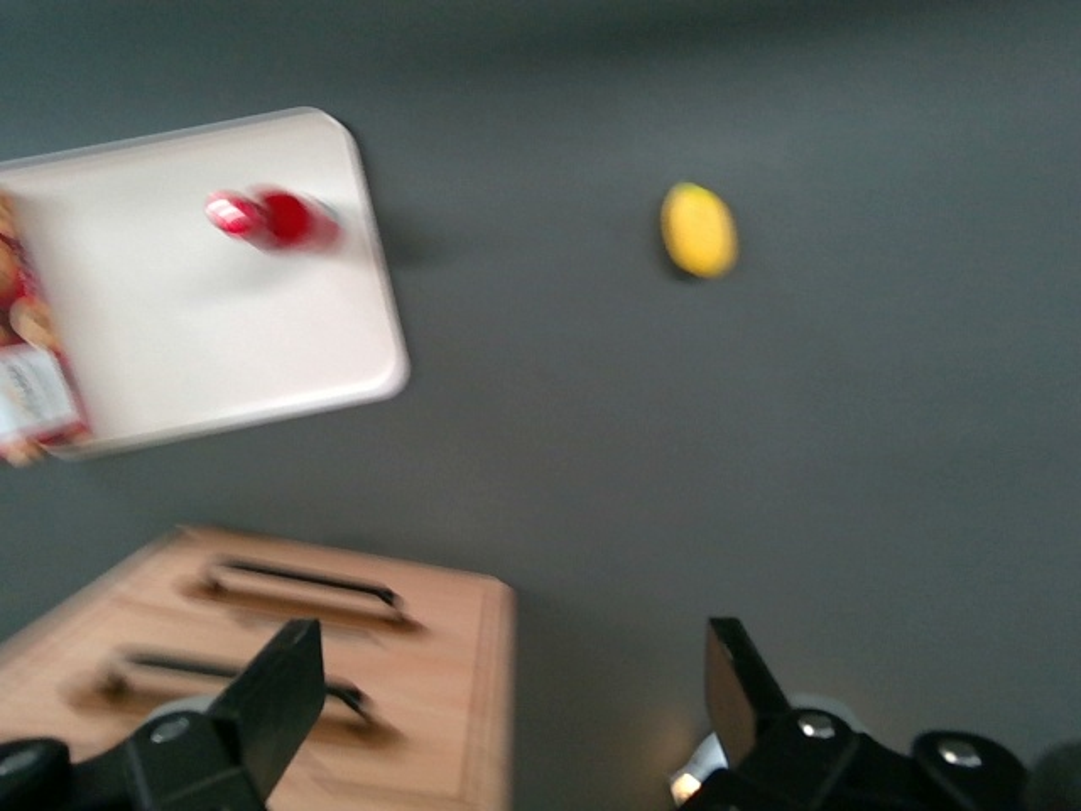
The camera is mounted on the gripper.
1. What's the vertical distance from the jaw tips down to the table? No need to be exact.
50 cm
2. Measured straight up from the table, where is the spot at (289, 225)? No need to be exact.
13 cm
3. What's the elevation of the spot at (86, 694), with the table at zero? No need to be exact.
27 cm
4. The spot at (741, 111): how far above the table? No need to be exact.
0 cm
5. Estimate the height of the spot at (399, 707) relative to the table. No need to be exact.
23 cm
